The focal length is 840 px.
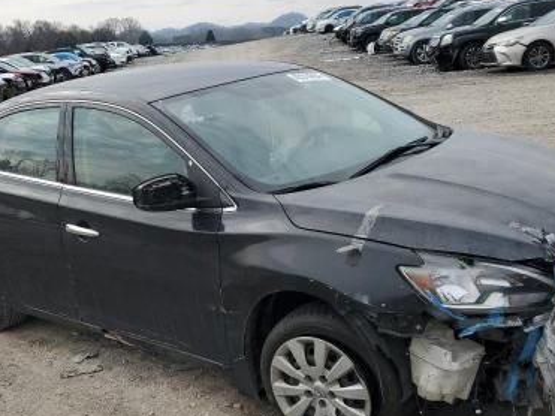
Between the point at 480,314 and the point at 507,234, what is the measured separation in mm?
363

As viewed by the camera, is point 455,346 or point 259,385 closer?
point 455,346

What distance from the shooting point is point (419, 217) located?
3576mm

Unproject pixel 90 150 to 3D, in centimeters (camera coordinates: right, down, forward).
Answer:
(-105, -32, 477)

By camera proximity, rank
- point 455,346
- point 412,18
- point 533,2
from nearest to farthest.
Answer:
point 455,346, point 533,2, point 412,18

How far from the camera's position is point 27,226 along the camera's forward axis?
5.06 metres

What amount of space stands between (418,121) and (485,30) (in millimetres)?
19139

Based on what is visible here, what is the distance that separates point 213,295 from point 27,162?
1.76m

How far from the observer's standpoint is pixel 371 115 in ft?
16.4

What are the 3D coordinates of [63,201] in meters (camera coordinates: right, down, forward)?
(-1.22, -0.04, 4.80)

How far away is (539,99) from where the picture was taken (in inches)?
603

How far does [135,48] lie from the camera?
70.3m

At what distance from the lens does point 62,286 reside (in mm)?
4994

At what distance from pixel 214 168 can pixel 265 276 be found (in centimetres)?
64

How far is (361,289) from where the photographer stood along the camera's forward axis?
3497 mm

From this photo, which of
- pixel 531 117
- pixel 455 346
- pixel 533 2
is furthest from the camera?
pixel 533 2

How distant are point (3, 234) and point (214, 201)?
6.23 feet

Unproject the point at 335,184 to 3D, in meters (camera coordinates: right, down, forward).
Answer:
(0.28, -0.11, 4.07)

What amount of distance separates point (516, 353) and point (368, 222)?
0.83 m

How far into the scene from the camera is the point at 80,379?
5.05 metres

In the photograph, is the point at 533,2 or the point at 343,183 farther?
the point at 533,2

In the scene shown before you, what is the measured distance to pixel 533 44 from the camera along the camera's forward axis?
67.7 feet

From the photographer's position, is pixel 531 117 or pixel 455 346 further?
pixel 531 117
